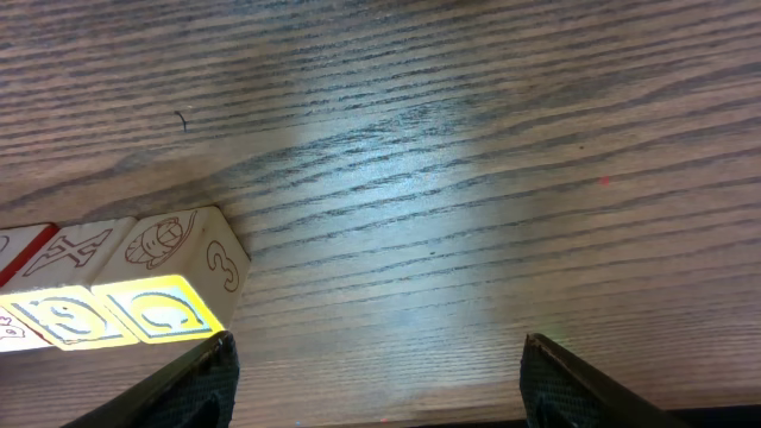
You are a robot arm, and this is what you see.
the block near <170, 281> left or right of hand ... Left
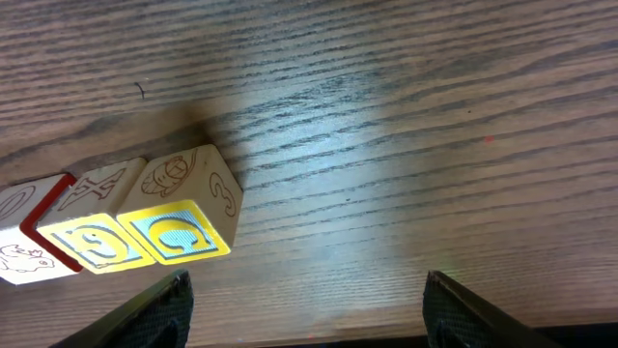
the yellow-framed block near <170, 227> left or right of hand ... Left
